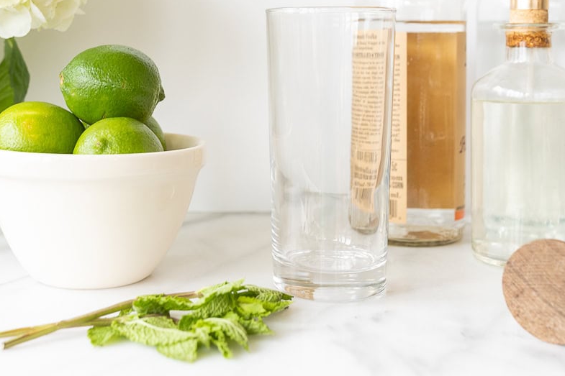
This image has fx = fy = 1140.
The picture puts the surface at (304,112) at a depth of 631 mm.
Looking at the clear glass bottle seen at (423,57) and the mint sprig, the one further back is the clear glass bottle.
Seen from the camera, the tall highball glass seen at (329,149) lies at a depth of 631 mm.
The nearer to the camera, of the white ceramic bowl and the surface at (220,193), is the white ceramic bowl.
